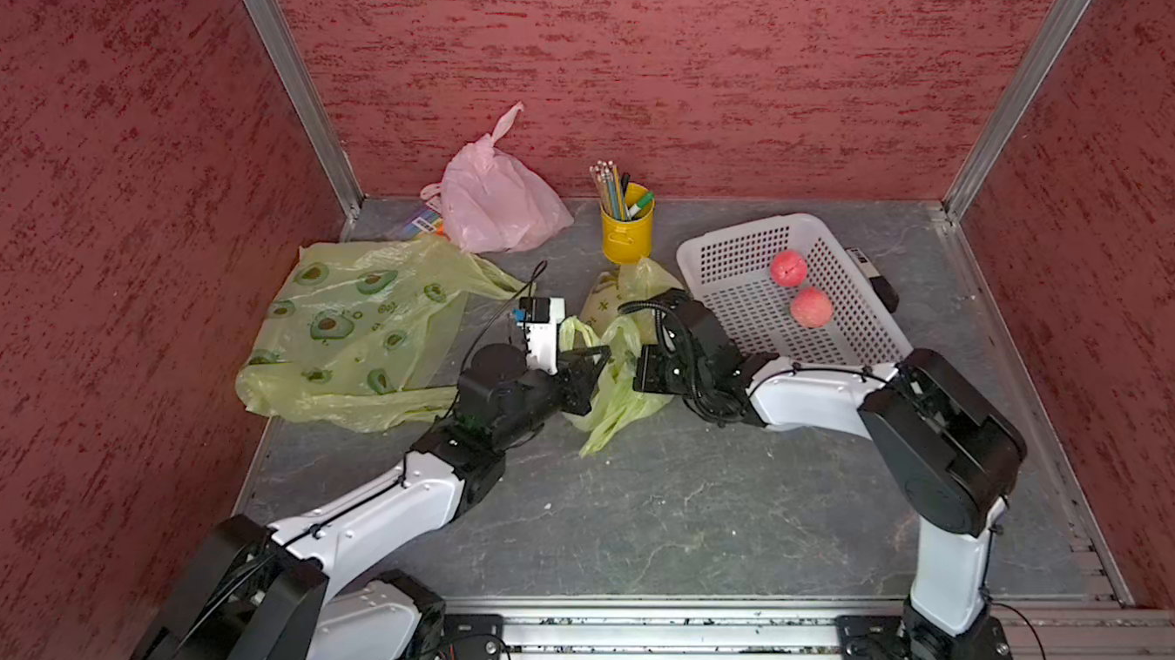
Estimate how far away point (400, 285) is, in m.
1.065
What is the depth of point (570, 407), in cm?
75.0
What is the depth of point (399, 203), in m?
1.230
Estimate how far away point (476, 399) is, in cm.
63.2
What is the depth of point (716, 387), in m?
0.752
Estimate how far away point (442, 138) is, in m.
1.153
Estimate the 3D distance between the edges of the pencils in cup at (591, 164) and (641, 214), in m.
0.136
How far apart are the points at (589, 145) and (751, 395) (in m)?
0.625
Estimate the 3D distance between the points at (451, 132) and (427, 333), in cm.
36.9
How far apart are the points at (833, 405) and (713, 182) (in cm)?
69.7
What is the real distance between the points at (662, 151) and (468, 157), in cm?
34.9
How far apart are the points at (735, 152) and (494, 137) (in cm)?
44.0
